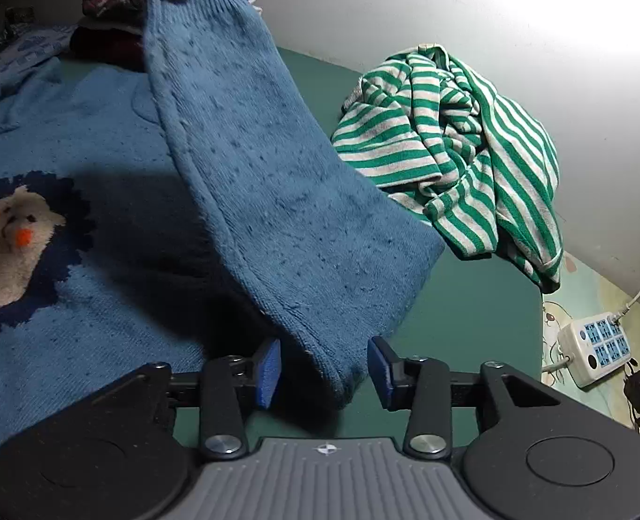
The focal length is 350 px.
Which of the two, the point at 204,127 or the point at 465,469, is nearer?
the point at 465,469

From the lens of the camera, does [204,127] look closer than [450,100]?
Yes

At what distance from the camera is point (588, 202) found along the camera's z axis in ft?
1.655

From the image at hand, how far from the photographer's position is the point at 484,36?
0.409m

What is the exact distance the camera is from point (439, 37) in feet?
1.446

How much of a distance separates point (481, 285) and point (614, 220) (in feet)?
1.620

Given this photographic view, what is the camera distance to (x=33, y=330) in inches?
6.13

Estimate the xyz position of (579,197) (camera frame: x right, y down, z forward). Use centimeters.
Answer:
(47.8, -11.4, 50.7)

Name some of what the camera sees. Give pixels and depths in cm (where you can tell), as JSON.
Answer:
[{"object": "blue knit sweater", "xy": [95, 280], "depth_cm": 19.3}, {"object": "raised sleeve", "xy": [283, 186]}, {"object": "green bed", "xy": [471, 308], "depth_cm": 26.2}]

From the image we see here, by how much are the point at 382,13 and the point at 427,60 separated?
195mm

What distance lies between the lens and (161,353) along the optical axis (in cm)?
18.0

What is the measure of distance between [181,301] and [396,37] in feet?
1.661

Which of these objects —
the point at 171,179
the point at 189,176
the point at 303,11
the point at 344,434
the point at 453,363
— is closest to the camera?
the point at 189,176

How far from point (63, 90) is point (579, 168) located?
2.638ft

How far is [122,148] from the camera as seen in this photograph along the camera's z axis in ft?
0.923

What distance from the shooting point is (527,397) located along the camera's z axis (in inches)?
2.74

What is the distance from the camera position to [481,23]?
397 mm

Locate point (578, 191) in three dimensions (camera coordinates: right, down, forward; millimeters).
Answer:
(471, -125, 501)
